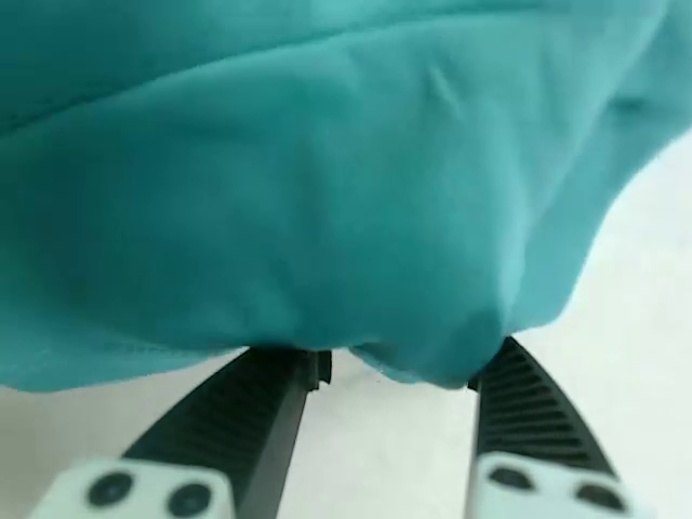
| camera depth of point <630, 210> | 10 cm. |
| camera-to-point <601, 225> distance | 11 cm. |
| range to point <623, 328> | 12 cm. |
| point <78, 443> depth estimate | 15 cm. |
| deeper object, point <660, 233> vs point <142, 469> | Point <660, 233>. |
